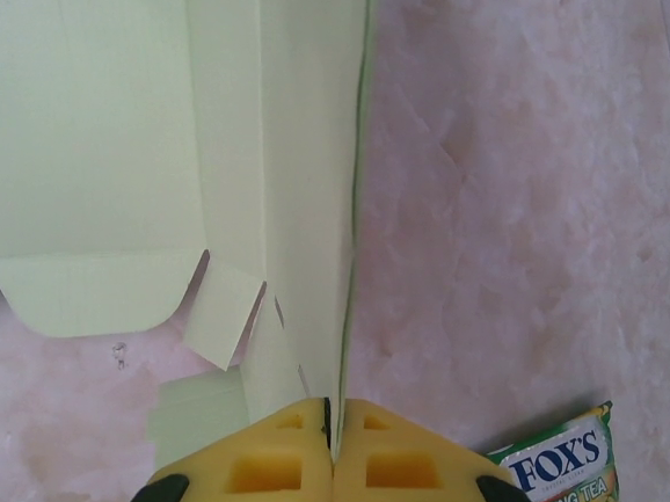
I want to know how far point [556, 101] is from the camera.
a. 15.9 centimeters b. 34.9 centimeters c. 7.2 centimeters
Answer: b
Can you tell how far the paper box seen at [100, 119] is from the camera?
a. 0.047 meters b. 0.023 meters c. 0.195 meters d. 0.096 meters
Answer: c
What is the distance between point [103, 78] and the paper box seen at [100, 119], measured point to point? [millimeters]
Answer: 17 millimeters
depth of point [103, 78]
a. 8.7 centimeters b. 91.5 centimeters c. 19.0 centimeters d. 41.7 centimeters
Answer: c
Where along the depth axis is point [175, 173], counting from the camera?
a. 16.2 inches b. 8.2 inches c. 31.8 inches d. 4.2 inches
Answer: b
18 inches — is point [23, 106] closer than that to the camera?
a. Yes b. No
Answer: a
